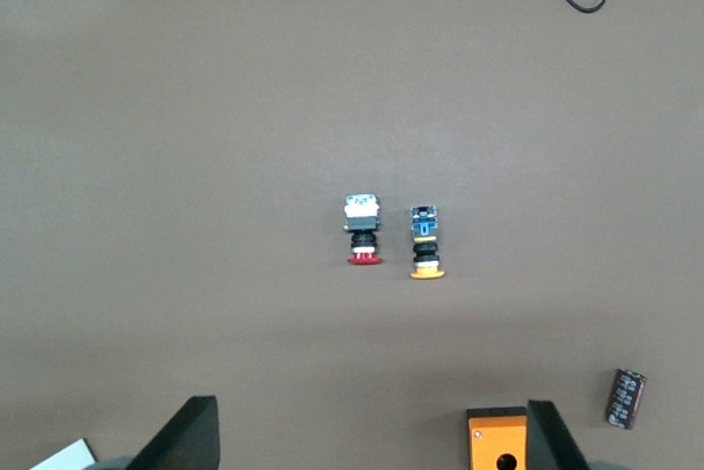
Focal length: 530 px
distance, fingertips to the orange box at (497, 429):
43 cm
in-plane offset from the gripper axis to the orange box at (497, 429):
right by 10 cm, down by 20 cm
